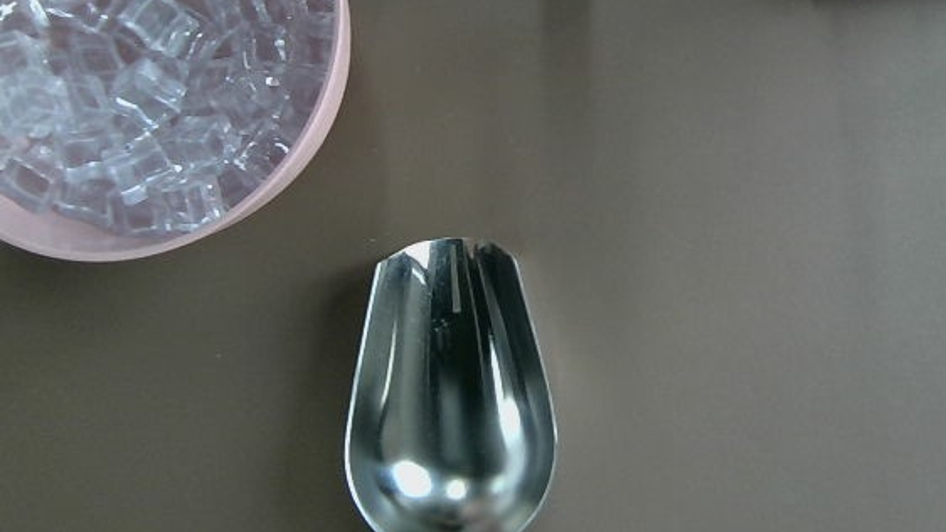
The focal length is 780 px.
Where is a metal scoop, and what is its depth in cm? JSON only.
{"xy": [450, 408], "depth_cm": 37.1}
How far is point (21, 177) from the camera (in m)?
0.339
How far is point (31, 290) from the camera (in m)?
0.412
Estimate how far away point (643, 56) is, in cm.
40.6
